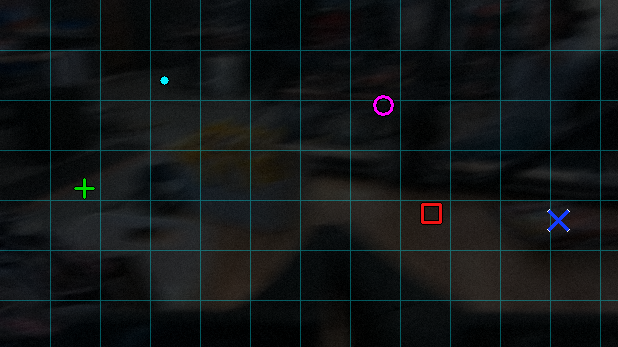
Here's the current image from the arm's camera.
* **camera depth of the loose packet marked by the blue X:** 0.49 meters.
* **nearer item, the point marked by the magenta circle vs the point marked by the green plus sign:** The point marked by the magenta circle.
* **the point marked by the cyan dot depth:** 6.07 meters.
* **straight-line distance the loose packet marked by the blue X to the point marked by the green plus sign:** 2.90 meters.
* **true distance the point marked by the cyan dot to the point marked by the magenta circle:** 5.42 meters.
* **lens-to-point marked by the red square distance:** 0.56 meters.
